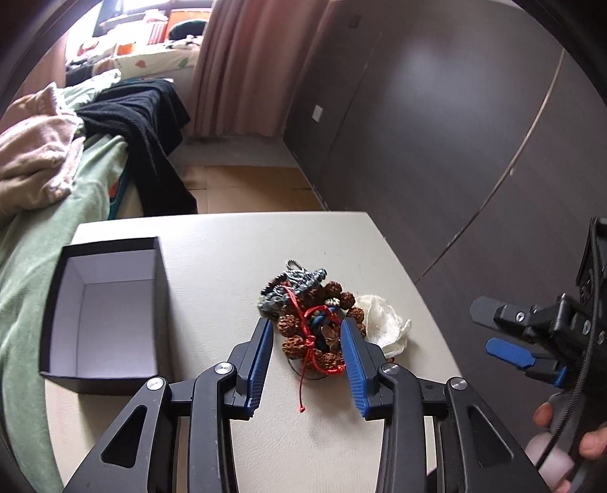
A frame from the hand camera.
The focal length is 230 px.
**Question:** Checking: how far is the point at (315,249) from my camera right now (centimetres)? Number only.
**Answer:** 28.6

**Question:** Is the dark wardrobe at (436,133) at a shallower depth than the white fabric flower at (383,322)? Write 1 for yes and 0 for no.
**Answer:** 0

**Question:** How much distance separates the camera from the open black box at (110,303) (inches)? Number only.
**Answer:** 6.3

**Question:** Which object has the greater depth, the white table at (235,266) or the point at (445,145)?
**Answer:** point at (445,145)

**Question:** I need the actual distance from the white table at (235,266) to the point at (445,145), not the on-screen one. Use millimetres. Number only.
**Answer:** 637

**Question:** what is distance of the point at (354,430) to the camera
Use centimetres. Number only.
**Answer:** 16.0

